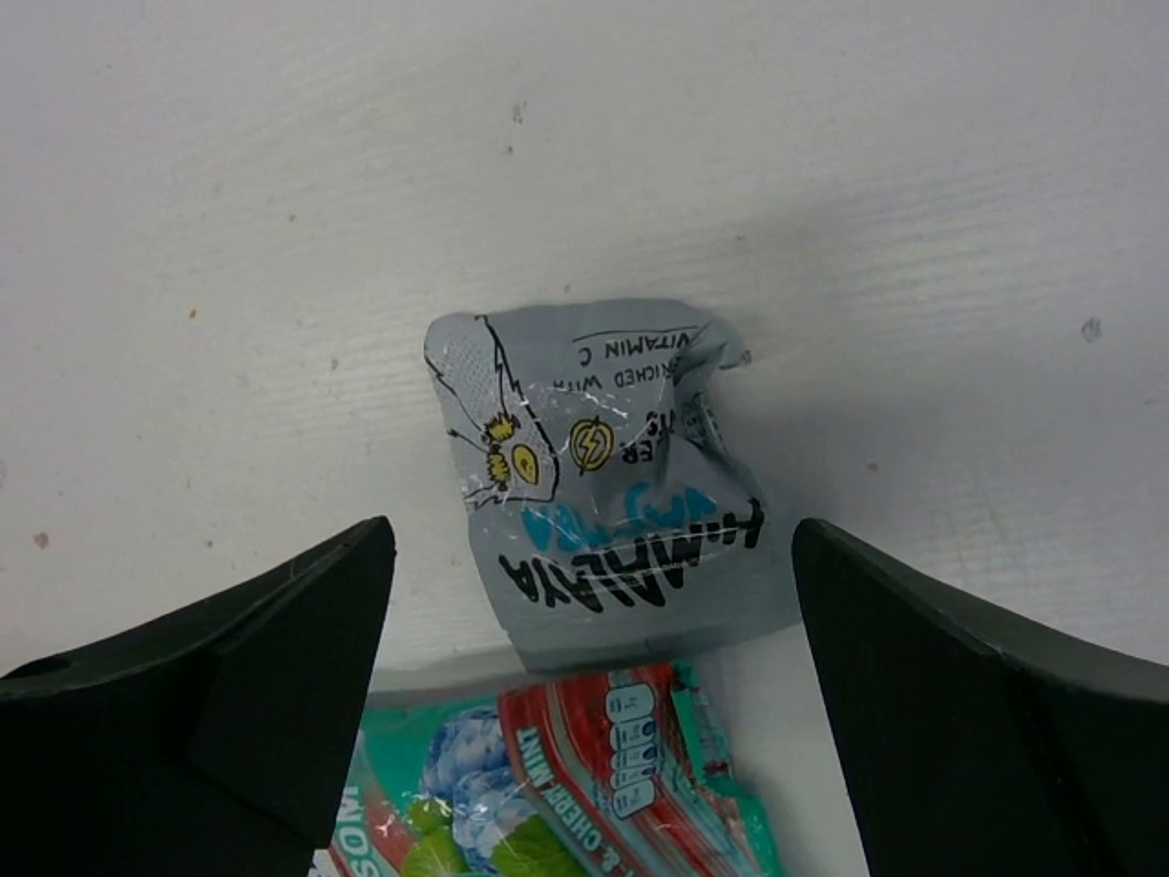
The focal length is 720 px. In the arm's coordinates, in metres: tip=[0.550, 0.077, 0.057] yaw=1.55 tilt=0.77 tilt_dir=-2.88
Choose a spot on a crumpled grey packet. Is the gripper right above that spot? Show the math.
Crumpled grey packet: at (594, 483)
Going straight down, the gripper lands at: (620, 510)
Offset right in the picture ≈ -0.007 m
Offset up in the picture ≈ 0.007 m
Picture right, in the arm's axes = (cos(yaw), sin(yaw)) = (cos(1.55), sin(1.55)) = (0.021, 1.000)
Picture up, in the arm's axes = (-sin(yaw), cos(yaw)) = (-1.000, 0.021)
Move = offset right × picture right + offset up × picture up = -0.007 × (0.021, 1.000) + 0.007 × (-1.000, 0.021) = (-0.007, -0.007) m
Goal = tip + move = (0.550, 0.077) + (-0.007, -0.007) = (0.543, 0.070) m
Length of the move = √((-0.007)² + (-0.007)²) = 0.010 m
Lined up (within 0.02 m)? 0.010 < 0.02, so yes
